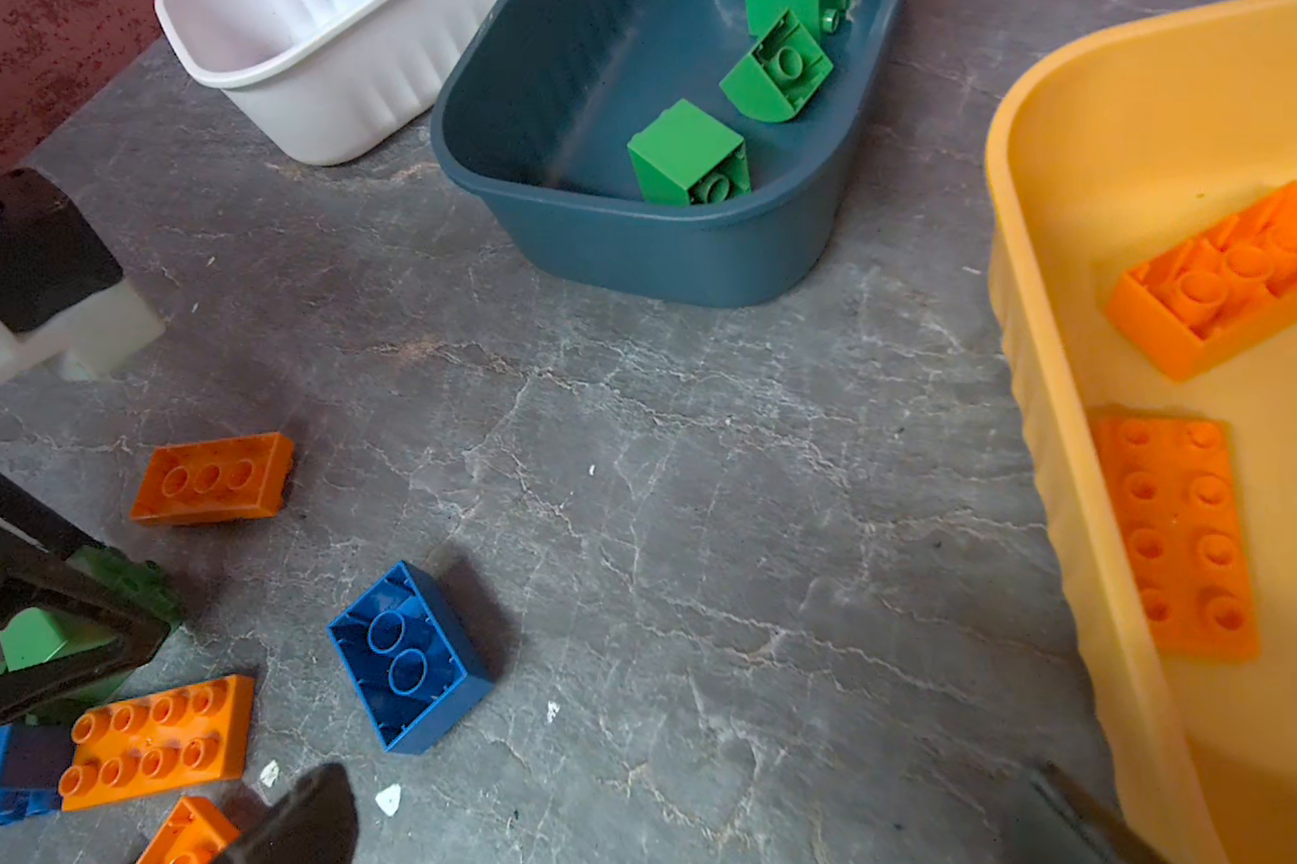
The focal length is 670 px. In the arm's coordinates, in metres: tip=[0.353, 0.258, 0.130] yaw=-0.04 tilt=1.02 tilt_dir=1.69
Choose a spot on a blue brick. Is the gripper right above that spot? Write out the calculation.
Blue brick: at (406, 654)
Spot straight below the gripper: (760, 826)
Gap right in the picture ~ -0.108 m
Gap up in the picture ~ 0.046 m
Picture right, in the arm's axes = (cos(yaw), sin(yaw)) = (cos(-0.04), sin(-0.04)) = (0.999, -0.040)
Picture up, in the arm's axes = (-sin(yaw), cos(yaw)) = (0.040, 0.999)
Move = gap right * picture right + gap up * picture up = -0.108 * (0.999, -0.040) + 0.046 * (0.040, 0.999) = (-0.106, 0.050) m
Goal = tip + move = (0.353, 0.258) + (-0.106, 0.050) = (0.247, 0.308) m
Length of the move = sqrt((-0.106)**2 + 0.050**2) = 0.117 m
Lined up (within 0.02 m)? 0.117 >= 0.02, so no
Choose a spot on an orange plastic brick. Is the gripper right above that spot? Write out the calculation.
Orange plastic brick: at (1245, 278)
Spot straight below the gripper: (760, 826)
Gap right in the picture ~ 0.160 m
Gap up in the picture ~ 0.131 m
Picture right, in the arm's axes = (cos(yaw), sin(yaw)) = (cos(-0.04), sin(-0.04)) = (0.999, -0.040)
Picture up, in the arm's axes = (-sin(yaw), cos(yaw)) = (0.040, 0.999)
Move = gap right * picture right + gap up * picture up = 0.160 * (0.999, -0.040) + 0.131 * (0.040, 0.999) = (0.165, 0.124) m
Goal = tip + move = (0.353, 0.258) + (0.165, 0.124) = (0.518, 0.382) m
Length of the move = sqrt(0.165**2 + 0.124**2) = 0.206 m
Lined up (within 0.02 m)? 0.206 >= 0.02, so no
